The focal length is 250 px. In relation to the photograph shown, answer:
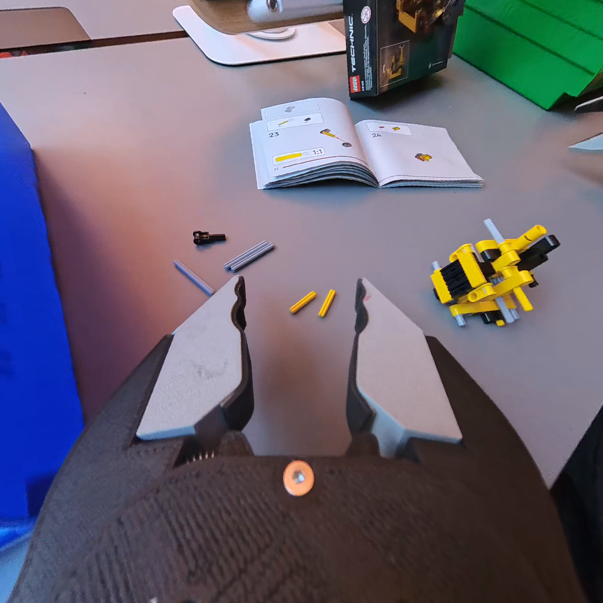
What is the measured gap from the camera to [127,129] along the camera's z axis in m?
0.243

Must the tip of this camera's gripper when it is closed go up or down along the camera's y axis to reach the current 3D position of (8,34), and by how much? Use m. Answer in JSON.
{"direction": "up", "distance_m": 0.288}

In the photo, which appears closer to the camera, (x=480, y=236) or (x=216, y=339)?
(x=216, y=339)

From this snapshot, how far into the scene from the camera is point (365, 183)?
25.2 cm

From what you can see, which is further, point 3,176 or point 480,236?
point 480,236

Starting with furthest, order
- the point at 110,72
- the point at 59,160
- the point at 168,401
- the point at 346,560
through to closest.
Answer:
the point at 110,72, the point at 59,160, the point at 168,401, the point at 346,560

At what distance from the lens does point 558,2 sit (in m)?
0.314

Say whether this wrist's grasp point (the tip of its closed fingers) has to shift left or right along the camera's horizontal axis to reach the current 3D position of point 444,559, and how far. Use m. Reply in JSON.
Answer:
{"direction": "right", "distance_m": 0.023}

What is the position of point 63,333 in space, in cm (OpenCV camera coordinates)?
(-13.9, 1.9, 14.8)

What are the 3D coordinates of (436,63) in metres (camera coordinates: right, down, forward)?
(0.174, -0.308, 0.327)

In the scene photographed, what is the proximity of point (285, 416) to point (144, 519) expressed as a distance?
111mm

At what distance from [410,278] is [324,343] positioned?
0.094 m

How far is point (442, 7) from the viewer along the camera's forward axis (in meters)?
0.296

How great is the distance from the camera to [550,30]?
331 millimetres

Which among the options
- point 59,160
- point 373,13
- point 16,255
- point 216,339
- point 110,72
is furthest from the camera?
point 110,72

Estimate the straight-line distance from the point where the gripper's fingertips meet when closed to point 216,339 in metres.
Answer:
0.076

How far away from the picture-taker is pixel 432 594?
37 millimetres

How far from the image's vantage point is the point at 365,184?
0.252m

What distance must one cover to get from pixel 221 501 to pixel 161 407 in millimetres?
31

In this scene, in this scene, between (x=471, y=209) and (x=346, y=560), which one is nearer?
(x=346, y=560)

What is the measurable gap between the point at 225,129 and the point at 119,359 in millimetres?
241

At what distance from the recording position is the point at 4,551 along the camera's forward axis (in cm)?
11.1

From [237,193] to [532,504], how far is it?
0.798 ft

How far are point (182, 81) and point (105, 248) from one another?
0.784 feet

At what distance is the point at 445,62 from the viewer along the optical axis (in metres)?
0.336

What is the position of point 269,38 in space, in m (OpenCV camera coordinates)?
(-0.045, -0.364, 0.350)

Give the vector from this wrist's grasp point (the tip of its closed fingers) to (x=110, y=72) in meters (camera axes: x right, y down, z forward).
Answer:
(-0.211, -0.238, 0.127)
